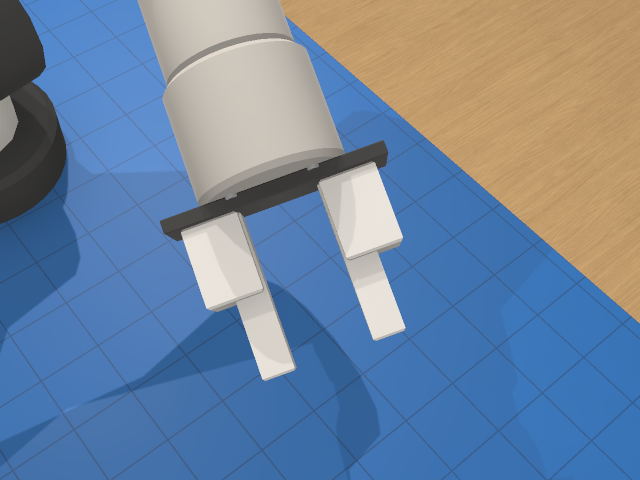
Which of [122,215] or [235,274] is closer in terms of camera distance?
[235,274]

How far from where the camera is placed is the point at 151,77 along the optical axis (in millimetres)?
572

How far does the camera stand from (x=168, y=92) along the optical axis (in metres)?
0.323

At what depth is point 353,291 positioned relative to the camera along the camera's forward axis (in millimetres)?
480

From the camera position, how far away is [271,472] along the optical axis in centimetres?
41.7

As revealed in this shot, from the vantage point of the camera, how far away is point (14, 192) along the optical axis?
48.1cm

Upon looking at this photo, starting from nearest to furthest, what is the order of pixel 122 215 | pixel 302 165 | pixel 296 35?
pixel 302 165 → pixel 122 215 → pixel 296 35

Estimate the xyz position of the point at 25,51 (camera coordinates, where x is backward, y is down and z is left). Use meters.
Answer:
(-0.443, -0.101, 0.158)

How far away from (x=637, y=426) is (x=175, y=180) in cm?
30.5

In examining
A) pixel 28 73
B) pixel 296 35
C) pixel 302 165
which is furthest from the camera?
pixel 296 35

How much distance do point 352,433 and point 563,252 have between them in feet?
3.825

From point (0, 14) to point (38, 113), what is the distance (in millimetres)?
85

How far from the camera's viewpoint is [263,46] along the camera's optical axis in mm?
312

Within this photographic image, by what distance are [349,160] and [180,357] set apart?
0.183 metres

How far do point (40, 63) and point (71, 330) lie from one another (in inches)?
5.88

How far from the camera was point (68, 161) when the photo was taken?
52.7cm

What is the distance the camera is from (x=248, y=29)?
316 millimetres

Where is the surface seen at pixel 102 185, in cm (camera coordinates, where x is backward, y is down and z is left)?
(-51.7, -3.4, 13.6)

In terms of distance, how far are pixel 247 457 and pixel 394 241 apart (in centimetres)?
16.4

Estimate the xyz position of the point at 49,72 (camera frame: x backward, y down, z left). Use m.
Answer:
(-0.571, -0.116, 0.187)

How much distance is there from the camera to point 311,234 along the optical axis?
0.501 meters

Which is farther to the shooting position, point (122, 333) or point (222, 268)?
point (122, 333)

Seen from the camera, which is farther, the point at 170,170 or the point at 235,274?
the point at 170,170
